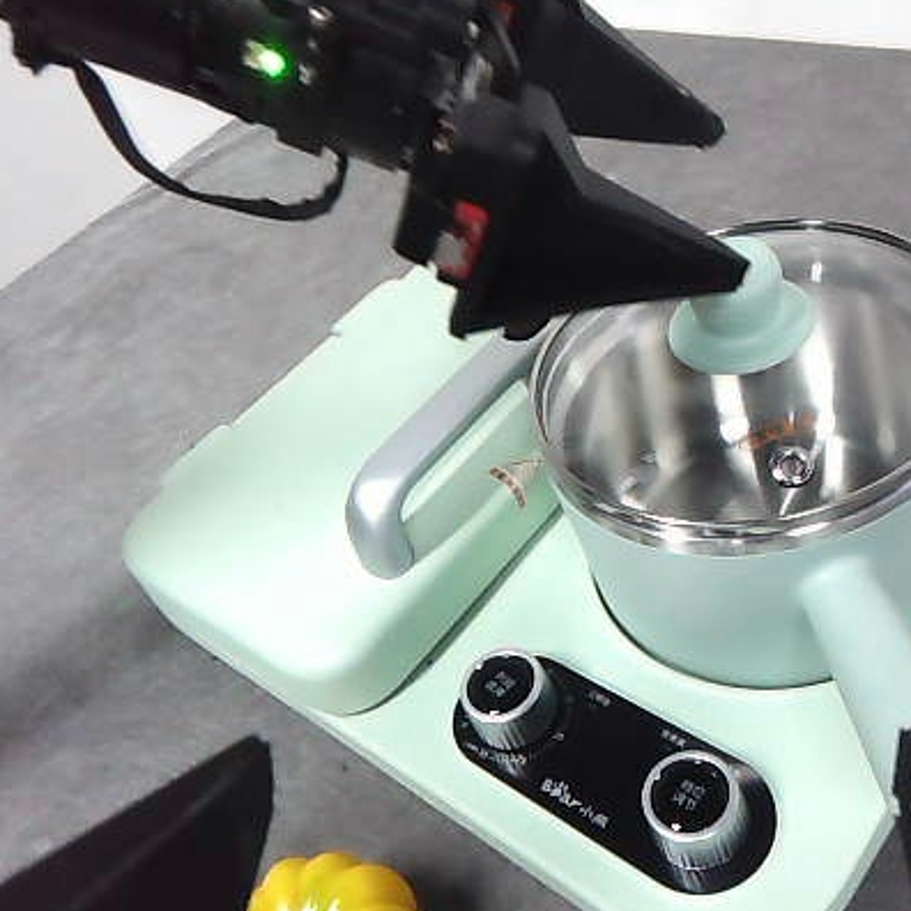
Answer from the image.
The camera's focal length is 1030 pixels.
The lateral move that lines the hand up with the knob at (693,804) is 3.6cm to the right.
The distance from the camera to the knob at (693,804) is 33.9cm.
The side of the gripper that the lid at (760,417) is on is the right.
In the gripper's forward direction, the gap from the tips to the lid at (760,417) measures 24.1cm.
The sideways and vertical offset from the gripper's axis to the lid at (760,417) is 6.1cm to the right and 2.4cm down.
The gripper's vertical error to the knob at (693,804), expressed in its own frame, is 13.8cm down.
